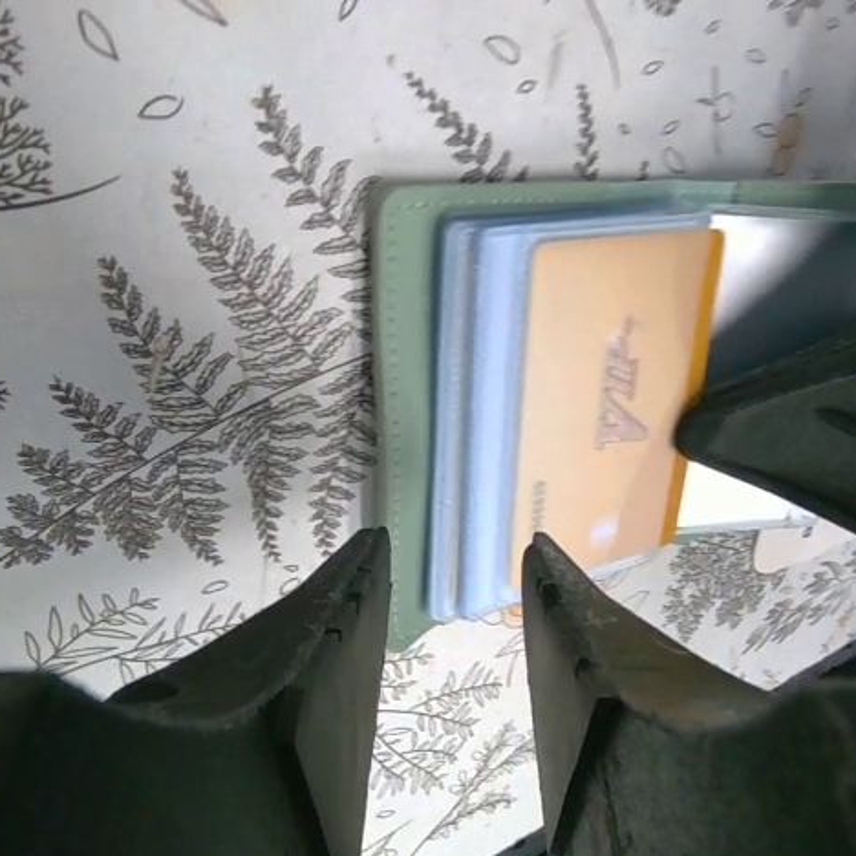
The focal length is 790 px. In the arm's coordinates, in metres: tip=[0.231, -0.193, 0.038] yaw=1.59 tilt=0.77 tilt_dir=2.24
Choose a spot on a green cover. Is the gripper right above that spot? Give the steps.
Green cover: pixel (412, 209)
Spot straight below the gripper: (378, 493)
Gap right in the image ≈ 0.010 m
Gap up in the image ≈ 0.058 m
Image right, in the arm's axes = (cos(yaw), sin(yaw)) = (cos(1.59), sin(1.59)) = (-0.019, 1.000)
Image up, in the arm's axes = (-sin(yaw), cos(yaw)) = (-1.000, -0.019)
Move = gap right * image right + gap up * image up = 0.010 * (-0.019, 1.000) + 0.058 * (-1.000, -0.019) = (-0.058, 0.009) m
Target = tip + move = (0.231, -0.193) + (-0.058, 0.009) = (0.173, -0.184) m
Distance to move = sqrt((-0.058)^2 + 0.009^2) = 0.059 m
Lined up (within 0.02 m)? 0.059 >= 0.02, so no
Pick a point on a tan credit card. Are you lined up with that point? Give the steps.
Tan credit card: pixel (622, 291)
Spot straight below the gripper: (378, 493)
Gap right in the image ≈ 0.056 m
Gap up in the image ≈ 0.038 m
Image right, in the arm's axes = (cos(yaw), sin(yaw)) = (cos(1.59), sin(1.59)) = (-0.019, 1.000)
Image up, in the arm's axes = (-sin(yaw), cos(yaw)) = (-1.000, -0.019)
Move = gap right * image right + gap up * image up = 0.056 * (-0.019, 1.000) + 0.038 * (-1.000, -0.019) = (-0.039, 0.055) m
Target = tip + move = (0.231, -0.193) + (-0.039, 0.055) = (0.192, -0.138) m
Distance to move = sqrt((-0.039)^2 + 0.055^2) = 0.067 m
Lined up (within 0.02 m)? 0.067 >= 0.02, so no
